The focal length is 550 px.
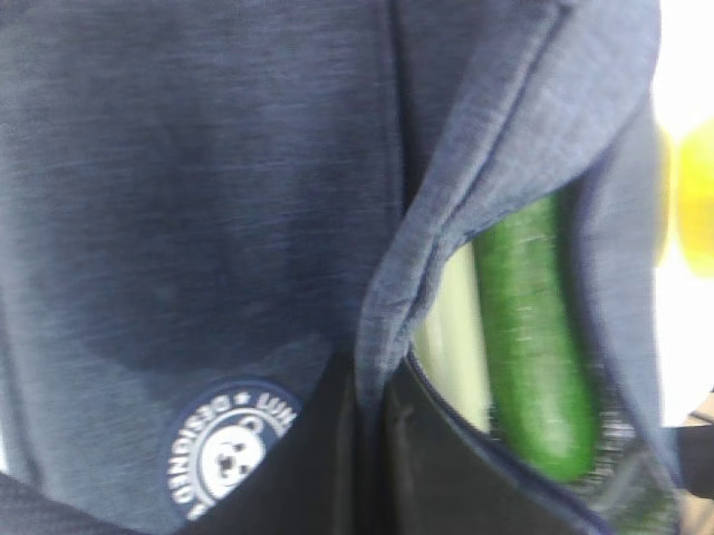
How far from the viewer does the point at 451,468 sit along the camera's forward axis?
75 millimetres

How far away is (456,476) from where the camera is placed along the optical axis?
7.3 cm

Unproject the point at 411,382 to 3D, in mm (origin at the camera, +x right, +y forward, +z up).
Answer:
(10, 101, -25)

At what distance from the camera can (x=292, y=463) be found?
7.7 centimetres

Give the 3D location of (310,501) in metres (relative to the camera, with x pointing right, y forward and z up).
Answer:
(-0.006, 0.067, -0.031)

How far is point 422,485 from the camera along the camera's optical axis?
0.071m

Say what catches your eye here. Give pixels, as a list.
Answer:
- cucumber (533,344)

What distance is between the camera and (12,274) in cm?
12.6

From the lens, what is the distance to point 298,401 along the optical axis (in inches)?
5.58

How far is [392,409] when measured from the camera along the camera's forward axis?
9.3 centimetres

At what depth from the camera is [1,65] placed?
0.407 feet
